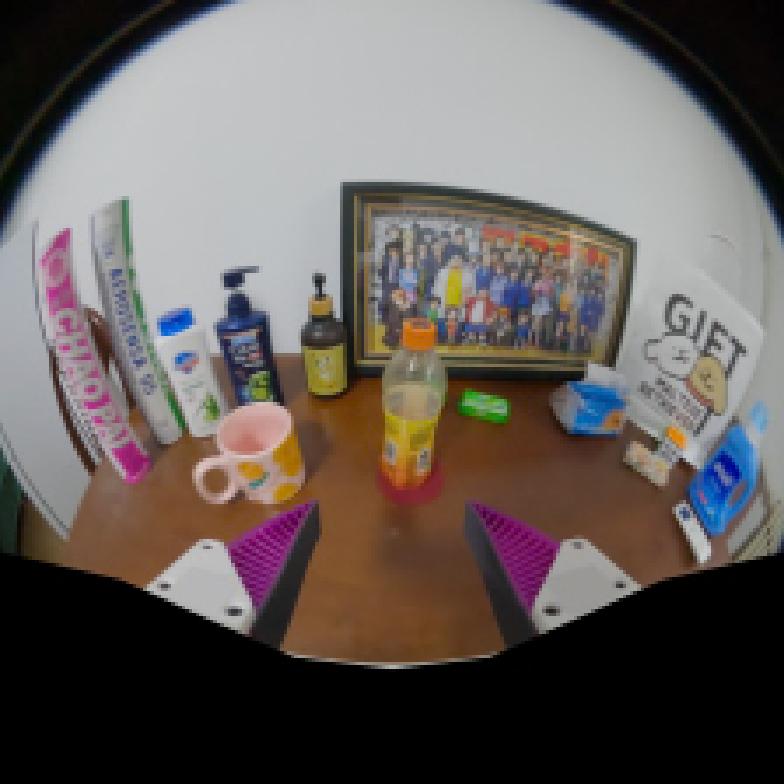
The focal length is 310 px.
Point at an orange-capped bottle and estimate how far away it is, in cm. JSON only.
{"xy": [414, 411], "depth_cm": 28.6}
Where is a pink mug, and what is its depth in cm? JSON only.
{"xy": [257, 456], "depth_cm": 29.1}
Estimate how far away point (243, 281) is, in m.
0.350
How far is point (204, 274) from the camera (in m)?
0.520
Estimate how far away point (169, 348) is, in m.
0.327
